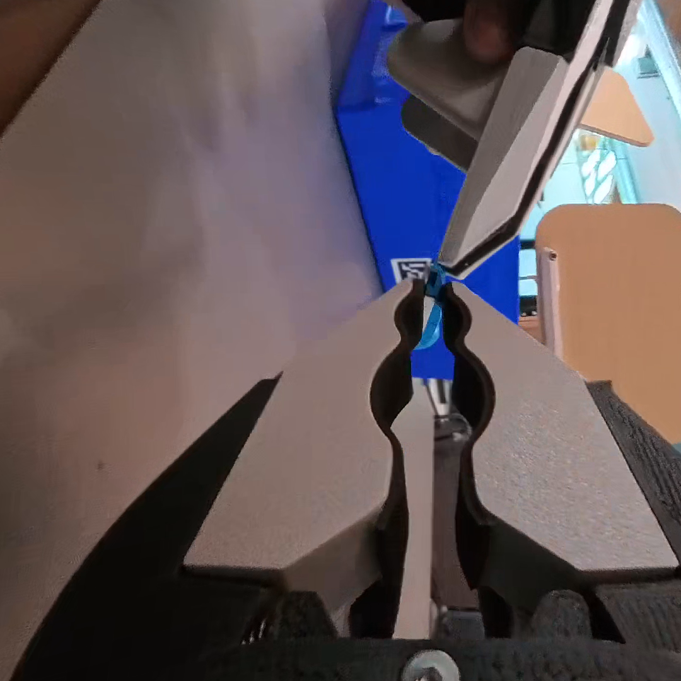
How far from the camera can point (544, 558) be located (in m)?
0.06

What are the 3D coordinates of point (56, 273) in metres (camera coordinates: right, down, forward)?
(-0.052, -0.013, 0.111)

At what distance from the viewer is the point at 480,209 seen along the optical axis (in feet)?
0.46

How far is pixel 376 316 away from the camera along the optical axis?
0.12 m

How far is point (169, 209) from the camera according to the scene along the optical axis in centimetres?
14.6

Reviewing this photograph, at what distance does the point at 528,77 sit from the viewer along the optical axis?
130 millimetres

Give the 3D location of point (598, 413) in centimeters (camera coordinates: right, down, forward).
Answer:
(4.6, 1.3, 8.1)

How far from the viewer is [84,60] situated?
12.0 cm

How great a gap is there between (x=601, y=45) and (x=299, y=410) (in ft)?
0.57

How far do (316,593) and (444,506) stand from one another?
0.68 metres

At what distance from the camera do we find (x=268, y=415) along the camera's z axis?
93 millimetres

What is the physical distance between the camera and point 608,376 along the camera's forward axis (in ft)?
2.11

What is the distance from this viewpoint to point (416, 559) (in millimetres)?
488

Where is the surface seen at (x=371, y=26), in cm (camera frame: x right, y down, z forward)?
(2.6, -21.2, 34.2)
